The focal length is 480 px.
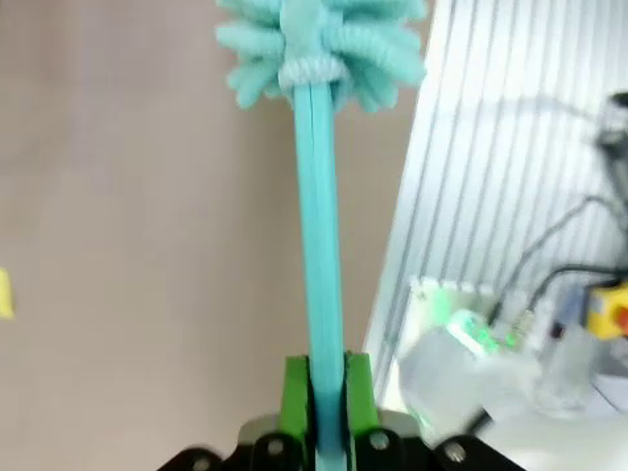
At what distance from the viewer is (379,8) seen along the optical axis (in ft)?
0.38

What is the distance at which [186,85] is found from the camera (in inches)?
15.34

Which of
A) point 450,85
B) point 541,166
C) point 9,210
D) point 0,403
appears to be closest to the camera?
point 9,210

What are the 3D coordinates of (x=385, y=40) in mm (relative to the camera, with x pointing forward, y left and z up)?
(115, -19, 50)

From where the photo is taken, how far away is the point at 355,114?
1.375 ft

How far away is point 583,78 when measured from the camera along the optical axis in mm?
597

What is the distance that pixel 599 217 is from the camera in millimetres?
648

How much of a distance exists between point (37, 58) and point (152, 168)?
0.15m

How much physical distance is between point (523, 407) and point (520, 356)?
5.53 inches

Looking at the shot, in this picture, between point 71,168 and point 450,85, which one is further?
point 450,85

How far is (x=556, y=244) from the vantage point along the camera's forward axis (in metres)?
0.64

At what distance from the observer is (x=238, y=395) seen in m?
0.47

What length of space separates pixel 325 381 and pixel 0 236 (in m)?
0.40

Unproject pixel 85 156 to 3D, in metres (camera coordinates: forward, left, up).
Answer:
(0.389, 0.202, 0.071)

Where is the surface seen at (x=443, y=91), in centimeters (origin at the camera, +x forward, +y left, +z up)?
(57.2, -16.4, 18.1)

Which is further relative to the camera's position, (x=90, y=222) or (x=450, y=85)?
(x=450, y=85)

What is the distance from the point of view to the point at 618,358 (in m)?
0.69

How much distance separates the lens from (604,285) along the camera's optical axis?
663 millimetres

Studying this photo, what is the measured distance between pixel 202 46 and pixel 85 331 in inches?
11.38

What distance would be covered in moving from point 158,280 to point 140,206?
0.07m

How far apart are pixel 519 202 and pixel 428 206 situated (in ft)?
0.46

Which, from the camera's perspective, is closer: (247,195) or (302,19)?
(302,19)

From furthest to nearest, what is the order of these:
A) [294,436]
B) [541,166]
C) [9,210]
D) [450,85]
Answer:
1. [541,166]
2. [450,85]
3. [9,210]
4. [294,436]
